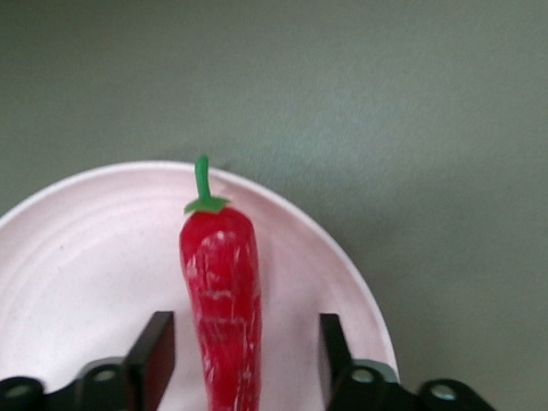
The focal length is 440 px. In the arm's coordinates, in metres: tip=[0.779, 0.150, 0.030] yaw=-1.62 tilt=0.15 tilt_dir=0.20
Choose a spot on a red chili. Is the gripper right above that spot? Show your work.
Red chili: pixel (221, 312)
Going straight down, the gripper lands at: (247, 330)
Offset right in the picture: about -0.009 m
Offset up in the picture: about 0.009 m
Picture right, in the arm's axes = (cos(yaw), sin(yaw)) = (cos(-1.62), sin(-1.62)) = (-0.049, -0.999)
Picture up, in the arm's axes = (-sin(yaw), cos(yaw)) = (0.999, -0.049)
Move = offset right * picture right + offset up * picture up = -0.009 * (-0.049, -0.999) + 0.009 * (0.999, -0.049) = (0.009, 0.009) m
Target = tip + move = (0.779, 0.150) + (0.009, 0.009) = (0.788, 0.159) m
Distance to move = sqrt(0.009^2 + 0.009^2) = 0.013 m
Lined up (within 0.02 m)? 0.013 < 0.02, so yes
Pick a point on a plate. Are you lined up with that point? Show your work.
Plate: pixel (55, 288)
Going straight down, the gripper lands at: (247, 330)
Offset right in the picture: about -0.092 m
Offset up in the picture: about 0.011 m
Picture right, in the arm's axes = (cos(yaw), sin(yaw)) = (cos(-1.62), sin(-1.62)) = (-0.049, -0.999)
Picture up, in the arm's axes = (-sin(yaw), cos(yaw)) = (0.999, -0.049)
Move = offset right * picture right + offset up * picture up = -0.092 * (-0.049, -0.999) + 0.011 * (0.999, -0.049) = (0.015, 0.091) m
Target = tip + move = (0.779, 0.150) + (0.015, 0.091) = (0.794, 0.241) m
Distance to move = sqrt(0.015^2 + 0.091^2) = 0.092 m
Lined up (within 0.02 m)? 0.092 >= 0.02, so no
